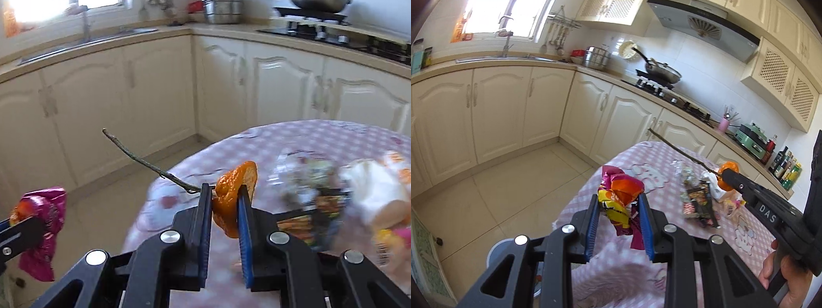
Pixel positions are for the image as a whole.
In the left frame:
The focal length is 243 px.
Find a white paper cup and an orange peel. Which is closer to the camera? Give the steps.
White paper cup: pixel (384, 193), depth: about 20.4 cm
Orange peel: pixel (235, 190), depth: about 11.0 cm
Depths: 11.0 < 20.4
Closer to the camera: orange peel
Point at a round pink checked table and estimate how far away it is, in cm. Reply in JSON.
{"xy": [386, 284], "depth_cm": 4.6}
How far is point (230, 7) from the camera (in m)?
1.50
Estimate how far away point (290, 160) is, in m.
0.34
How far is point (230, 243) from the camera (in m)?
0.22
